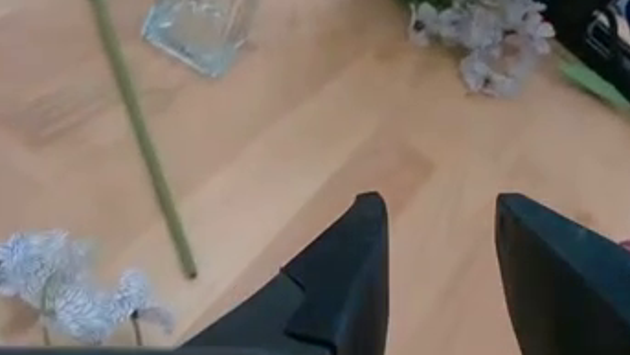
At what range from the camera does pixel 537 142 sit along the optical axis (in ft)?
1.590

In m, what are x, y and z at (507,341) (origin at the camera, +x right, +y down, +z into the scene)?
(0.118, 0.099, 0.359)

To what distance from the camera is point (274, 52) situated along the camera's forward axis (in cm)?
41.3

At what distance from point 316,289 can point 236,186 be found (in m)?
0.275

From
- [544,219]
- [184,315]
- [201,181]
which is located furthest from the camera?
[201,181]

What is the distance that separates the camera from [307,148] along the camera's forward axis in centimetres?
37.8

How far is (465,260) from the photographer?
381mm

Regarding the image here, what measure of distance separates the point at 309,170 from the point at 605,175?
28.8 cm

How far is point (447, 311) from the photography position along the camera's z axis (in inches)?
13.94

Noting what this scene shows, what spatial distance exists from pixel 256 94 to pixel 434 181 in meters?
0.134

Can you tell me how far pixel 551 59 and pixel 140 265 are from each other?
0.452m

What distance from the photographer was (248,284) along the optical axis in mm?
313

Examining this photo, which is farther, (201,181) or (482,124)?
(482,124)

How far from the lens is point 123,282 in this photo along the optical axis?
25.3cm

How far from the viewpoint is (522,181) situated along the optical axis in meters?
0.449

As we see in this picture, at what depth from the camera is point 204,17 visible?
1.162 ft

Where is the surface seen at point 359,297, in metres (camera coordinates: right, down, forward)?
(0.005, 0.014, 0.071)

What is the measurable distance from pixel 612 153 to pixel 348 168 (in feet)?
0.953

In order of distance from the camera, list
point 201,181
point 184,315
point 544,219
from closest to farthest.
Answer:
point 544,219 → point 184,315 → point 201,181

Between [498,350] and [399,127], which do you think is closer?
[498,350]

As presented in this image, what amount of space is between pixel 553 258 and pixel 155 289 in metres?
0.245

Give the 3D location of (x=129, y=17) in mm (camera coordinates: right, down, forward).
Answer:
(-114, -100, 375)

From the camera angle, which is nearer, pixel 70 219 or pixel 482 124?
pixel 70 219
